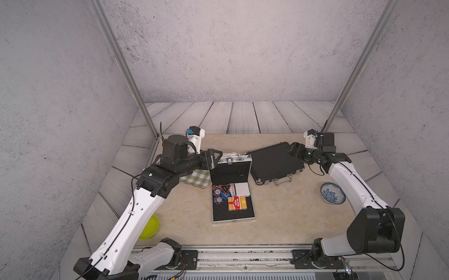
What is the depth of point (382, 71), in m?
0.78
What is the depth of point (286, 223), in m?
0.85
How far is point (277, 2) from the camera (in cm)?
72.2
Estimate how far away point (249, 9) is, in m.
0.74
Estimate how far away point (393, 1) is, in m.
0.69
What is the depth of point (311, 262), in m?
0.73
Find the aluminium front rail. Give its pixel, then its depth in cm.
(239, 260), 75.7 cm
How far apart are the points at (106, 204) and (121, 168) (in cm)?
17.6
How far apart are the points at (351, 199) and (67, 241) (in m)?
0.91
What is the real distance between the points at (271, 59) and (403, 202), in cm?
83.6
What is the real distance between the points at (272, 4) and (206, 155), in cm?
68.1
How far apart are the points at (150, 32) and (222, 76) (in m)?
0.38
